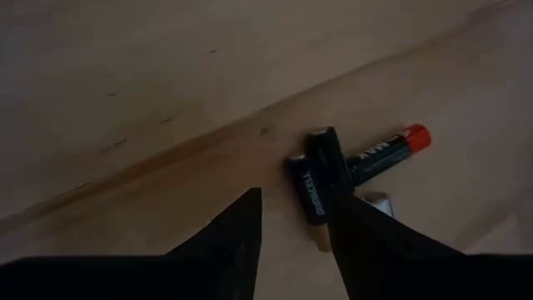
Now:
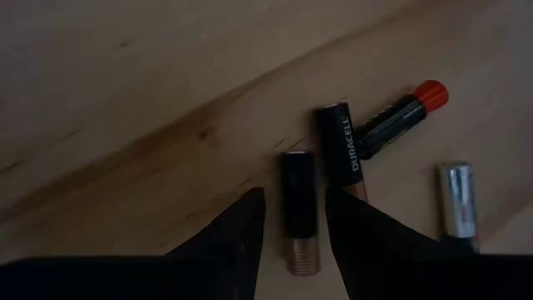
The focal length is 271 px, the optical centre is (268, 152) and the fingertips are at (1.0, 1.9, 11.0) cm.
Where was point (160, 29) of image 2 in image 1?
[238, 43]
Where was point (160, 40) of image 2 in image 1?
[238, 52]
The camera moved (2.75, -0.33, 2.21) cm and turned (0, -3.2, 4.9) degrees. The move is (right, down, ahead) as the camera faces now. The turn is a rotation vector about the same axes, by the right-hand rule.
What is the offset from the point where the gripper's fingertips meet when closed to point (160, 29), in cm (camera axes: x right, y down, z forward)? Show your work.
Same point in image 1: (238, 43)
Lens distortion: small
Without the rotation = (238, 43) rotated by (0, 3.2, -4.9) degrees = (244, 46)
Shift in x = 244 - 160 = 84 px
Pixels from centre = 244 - 268 = -24 px
Depth = (focal length * move right - pixels from centre * move ahead) / shift = (271 * 2.75 - (-24) * 2.21) / 84 = (745.25 - (-53.04)) / 84 = 798.29 / 84 = 9.5 cm
Right of the camera = (x - centre x) * depth / focal length = (160 - 268) * 9.5 / 271 = -3.8 cm
Down from the camera = (y - centre y) * depth / focal length = (29 - 152) * 9.5 / 271 = -4.3 cm
From the fingertips = (right, down, depth) - fingertips = (-3.8, -4.3, 9.5) - (1.0, 1.9, 11.0) = (-4.8, -6.2, -1.5) cm
Would the fingertips close on that exact spot? no
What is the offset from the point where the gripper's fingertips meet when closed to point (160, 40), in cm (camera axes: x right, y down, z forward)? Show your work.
Same point in image 1: (238, 52)
Lens distortion: small
Without the rotation = (238, 52) rotated by (0, 3.2, -4.9) degrees = (245, 55)
Shift in x = 245 - 160 = 85 px
Pixels from centre = 245 - 268 = -23 px
Depth = (focal length * move right - pixels from centre * move ahead) / shift = (271 * 2.75 - (-23) * 2.21) / 85 = (745.25 - (-50.83)) / 85 = 796.08 / 85 = 9.4 cm
Right of the camera = (x - centre x) * depth / focal length = (160 - 268) * 9.4 / 271 = -3.7 cm
Down from the camera = (y - centre y) * depth / focal length = (40 - 152) * 9.4 / 271 = -3.9 cm
From the fingertips = (right, down, depth) - fingertips = (-3.7, -3.9, 9.4) - (1.0, 1.9, 11.0) = (-4.7, -5.8, -1.6) cm
Would the fingertips close on that exact spot? no
